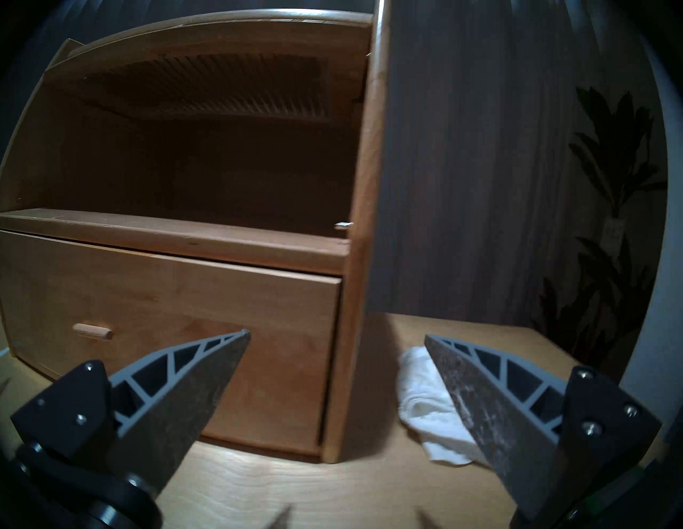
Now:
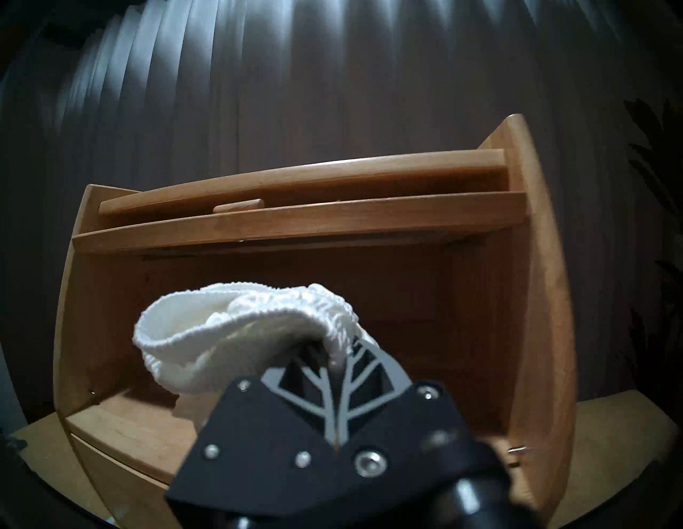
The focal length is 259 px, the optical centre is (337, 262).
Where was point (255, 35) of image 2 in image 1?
out of view
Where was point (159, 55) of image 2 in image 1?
out of view
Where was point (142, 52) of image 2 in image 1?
out of view
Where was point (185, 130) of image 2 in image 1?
hidden
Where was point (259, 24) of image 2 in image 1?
out of view
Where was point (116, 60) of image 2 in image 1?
out of view
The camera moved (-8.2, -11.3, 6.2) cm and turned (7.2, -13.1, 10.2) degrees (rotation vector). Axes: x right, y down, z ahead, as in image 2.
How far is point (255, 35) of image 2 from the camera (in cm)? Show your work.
In image 1: out of view, so can't triangulate
Estimated depth ≈ 97.4 cm
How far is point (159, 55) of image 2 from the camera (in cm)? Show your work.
In image 1: out of view, so can't triangulate
Estimated depth ≈ 103.3 cm
